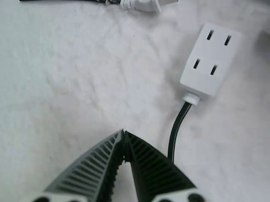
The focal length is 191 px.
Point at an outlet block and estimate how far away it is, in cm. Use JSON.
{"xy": [209, 59], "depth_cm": 12.1}
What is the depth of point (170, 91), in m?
0.142
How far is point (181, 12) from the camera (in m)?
0.145
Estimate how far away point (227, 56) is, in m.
0.118
